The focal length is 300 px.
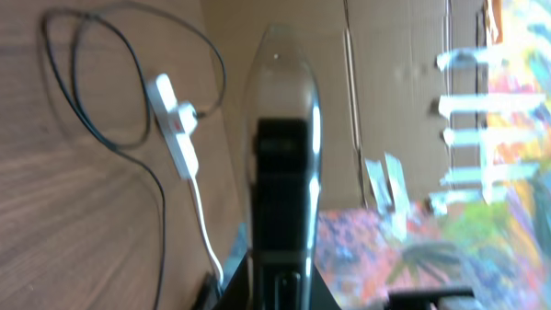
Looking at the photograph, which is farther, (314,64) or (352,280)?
(352,280)

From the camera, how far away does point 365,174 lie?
104.3 centimetres

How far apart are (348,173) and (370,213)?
181mm

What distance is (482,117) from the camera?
38.20 inches

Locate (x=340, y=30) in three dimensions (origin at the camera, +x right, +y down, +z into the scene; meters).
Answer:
(0.204, -0.387, 0.922)

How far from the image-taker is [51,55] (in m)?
0.33

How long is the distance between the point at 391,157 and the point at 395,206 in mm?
187

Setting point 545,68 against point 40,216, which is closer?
point 40,216

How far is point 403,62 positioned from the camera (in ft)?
3.07

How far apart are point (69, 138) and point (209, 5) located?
737mm

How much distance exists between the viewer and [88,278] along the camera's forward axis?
34.3 centimetres

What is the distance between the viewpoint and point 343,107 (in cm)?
98.4

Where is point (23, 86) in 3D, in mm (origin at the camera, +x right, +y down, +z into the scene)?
(-245, -67, 295)

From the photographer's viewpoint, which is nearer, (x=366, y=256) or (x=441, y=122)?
(x=441, y=122)

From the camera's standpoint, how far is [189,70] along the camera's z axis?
755 millimetres

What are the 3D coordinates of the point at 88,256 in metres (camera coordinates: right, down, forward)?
(-0.214, 0.116, 0.347)

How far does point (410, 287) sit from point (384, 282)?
0.357 feet

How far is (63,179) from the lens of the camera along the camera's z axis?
1.070 ft

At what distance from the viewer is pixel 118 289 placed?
1.274 ft

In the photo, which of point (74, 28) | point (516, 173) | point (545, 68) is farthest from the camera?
point (516, 173)

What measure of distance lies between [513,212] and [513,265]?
0.23m

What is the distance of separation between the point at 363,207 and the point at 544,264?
29.19 inches

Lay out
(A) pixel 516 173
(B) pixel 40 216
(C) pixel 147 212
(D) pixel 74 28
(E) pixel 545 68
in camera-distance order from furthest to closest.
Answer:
(A) pixel 516 173
(E) pixel 545 68
(C) pixel 147 212
(D) pixel 74 28
(B) pixel 40 216
